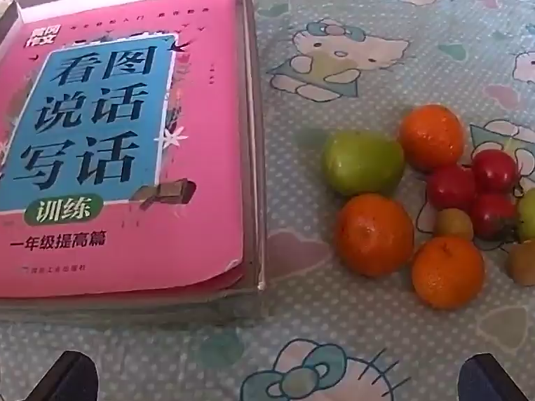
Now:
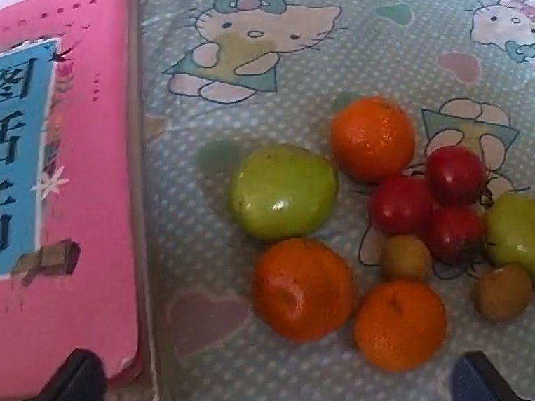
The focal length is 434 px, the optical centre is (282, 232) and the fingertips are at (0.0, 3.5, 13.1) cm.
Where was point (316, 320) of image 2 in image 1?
[384, 255]
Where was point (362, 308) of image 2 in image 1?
[420, 254]
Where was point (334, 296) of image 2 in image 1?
[400, 237]
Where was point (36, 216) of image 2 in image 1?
[157, 159]
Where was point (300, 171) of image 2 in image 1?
[379, 147]
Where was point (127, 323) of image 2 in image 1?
[233, 242]
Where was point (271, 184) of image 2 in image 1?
[357, 151]
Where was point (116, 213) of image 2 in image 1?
[228, 165]
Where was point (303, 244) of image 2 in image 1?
[379, 197]
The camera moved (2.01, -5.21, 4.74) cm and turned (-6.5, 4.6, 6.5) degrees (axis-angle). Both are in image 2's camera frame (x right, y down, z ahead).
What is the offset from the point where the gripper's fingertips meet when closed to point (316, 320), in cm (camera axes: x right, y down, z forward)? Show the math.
Match in image 1: (384, 255)
Lens distortion: small
With the camera's turn undone = (384, 255) rotated by (6.5, -4.6, -6.5) degrees = (347, 196)
Shift in y = 196 - 320 = -124 px
Pixels from centre = 196 - 232 = -36 px
Depth = (focal length * move down - pixels from centre * move ahead) / shift = (434 * (-5.21) - (-36) * 4.74) / (-124) = (-2261.14 - (-170.64)) / (-124) = -2090.5 / (-124) = 16.9 cm
Right of the camera = (x - centre x) * depth / focal length = (316 - 282) * 16.9 / 434 = 1.3 cm
Down from the camera = (y - centre y) * depth / focal length = (320 - 232) * 16.9 / 434 = 3.4 cm
Offset = (right, down, depth) - fingertips = (1.3, 3.4, 16.9) - (0.0, 3.5, 13.1) = (1.3, -0.1, 3.8) cm
If I closed now, would that point be between the fingertips? no
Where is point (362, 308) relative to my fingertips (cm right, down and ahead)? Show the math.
Match in image 1: (420, 254)
Lens distortion: small
With the camera's turn undone = (420, 254) rotated by (6.5, -4.6, -6.5) degrees = (382, 191)
Shift in y = 191 - 308 = -117 px
Pixels from centre = 191 - 232 = -41 px
Depth = (focal length * move down - pixels from centre * move ahead) / shift = (434 * (-5.21) - (-41) * 4.74) / (-117) = (-2261.14 - (-194.34)) / (-117) = -2066.8 / (-117) = 17.7 cm
Right of the camera = (x - centre x) * depth / focal length = (362 - 282) * 17.7 / 434 = 3.3 cm
Down from the camera = (y - centre y) * depth / focal length = (308 - 232) * 17.7 / 434 = 3.1 cm
Offset = (right, down, depth) - fingertips = (3.3, 3.1, 17.7) - (0.0, 3.5, 13.1) = (3.3, -0.4, 4.6) cm
If I closed now, would that point be between the fingertips? no
